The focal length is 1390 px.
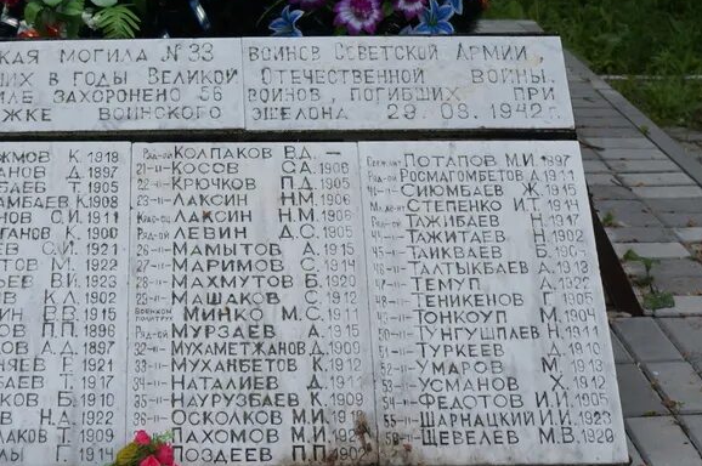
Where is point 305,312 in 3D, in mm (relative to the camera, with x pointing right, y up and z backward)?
(-119, -205, -3597)

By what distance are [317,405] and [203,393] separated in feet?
0.95

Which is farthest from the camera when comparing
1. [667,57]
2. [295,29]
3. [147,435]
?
[667,57]

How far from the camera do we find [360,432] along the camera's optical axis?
3.50 m

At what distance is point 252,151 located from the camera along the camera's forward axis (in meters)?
3.74

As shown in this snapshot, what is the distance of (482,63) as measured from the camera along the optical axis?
3883 mm

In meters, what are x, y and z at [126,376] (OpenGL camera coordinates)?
(-0.57, -0.36, -3.49)

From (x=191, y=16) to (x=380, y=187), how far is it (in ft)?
2.83

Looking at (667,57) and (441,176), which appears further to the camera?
(667,57)

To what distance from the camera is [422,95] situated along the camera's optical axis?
383 centimetres

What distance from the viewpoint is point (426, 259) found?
3699 mm

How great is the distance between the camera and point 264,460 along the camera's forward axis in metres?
3.45

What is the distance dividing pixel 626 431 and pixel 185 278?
4.04 feet

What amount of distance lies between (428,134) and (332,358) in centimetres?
69

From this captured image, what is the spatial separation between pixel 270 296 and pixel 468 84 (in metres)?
0.83

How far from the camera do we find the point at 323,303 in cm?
361

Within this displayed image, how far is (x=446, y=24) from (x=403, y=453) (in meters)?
1.48

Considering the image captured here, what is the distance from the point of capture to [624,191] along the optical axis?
18.8 ft

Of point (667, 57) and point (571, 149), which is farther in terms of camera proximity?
point (667, 57)

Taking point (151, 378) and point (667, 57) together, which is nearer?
point (151, 378)

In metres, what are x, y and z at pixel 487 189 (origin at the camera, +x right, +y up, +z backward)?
(0.37, 0.12, -3.79)

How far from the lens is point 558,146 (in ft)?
12.7

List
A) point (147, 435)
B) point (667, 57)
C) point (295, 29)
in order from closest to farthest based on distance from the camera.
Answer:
1. point (147, 435)
2. point (295, 29)
3. point (667, 57)
